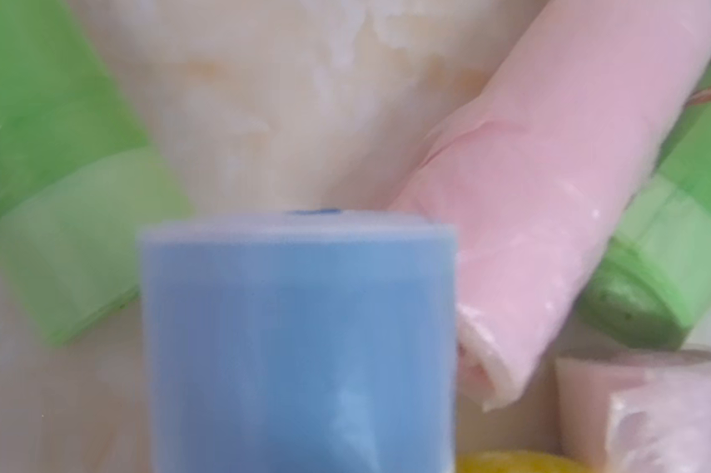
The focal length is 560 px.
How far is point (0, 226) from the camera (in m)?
0.12
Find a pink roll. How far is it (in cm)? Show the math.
Position in the image: (540, 159)
Opposite edges: (458, 109), (625, 205)
Span in the image = sqrt((625 - 458)^2 + (205 - 109)^2) = 193 px
True span ≈ 5.1 cm
Depth = focal length * true span / span in the image = 560 * 5.1 / 193 = 14.8 cm
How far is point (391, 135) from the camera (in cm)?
18.2
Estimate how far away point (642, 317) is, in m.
0.17
